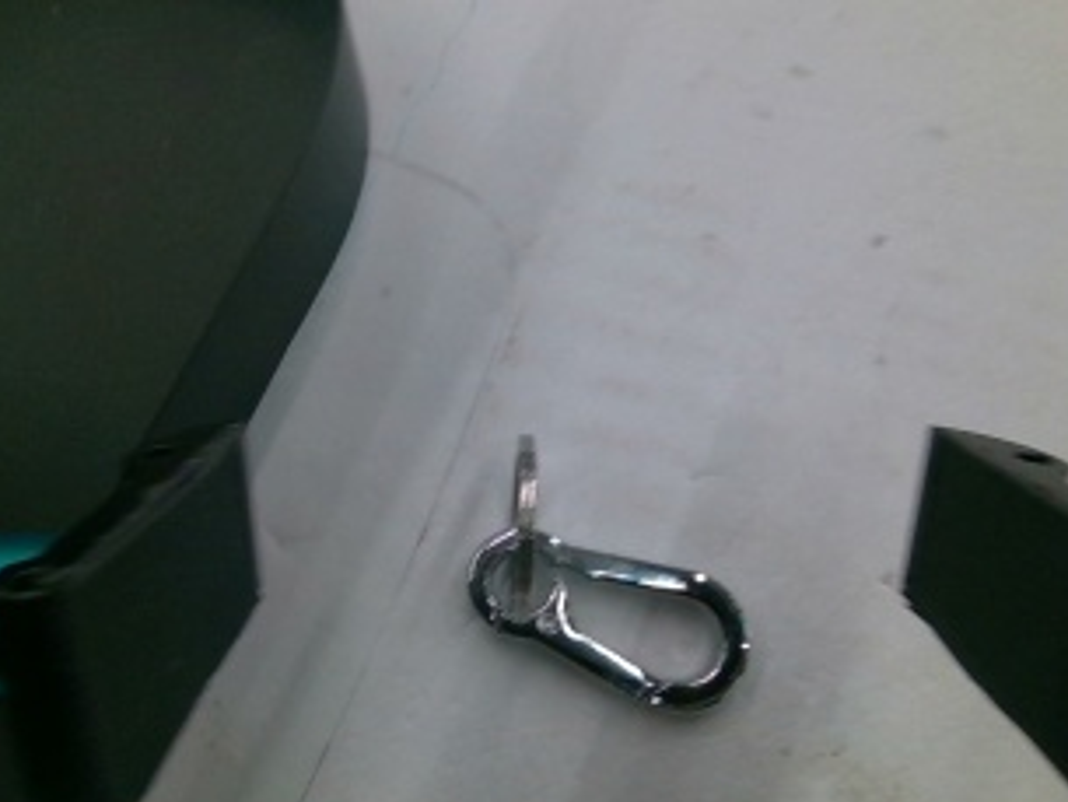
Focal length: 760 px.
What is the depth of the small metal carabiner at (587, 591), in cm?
12.8
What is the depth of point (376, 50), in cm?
17.3
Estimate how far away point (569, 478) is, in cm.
14.2
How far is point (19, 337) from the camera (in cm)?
15.0
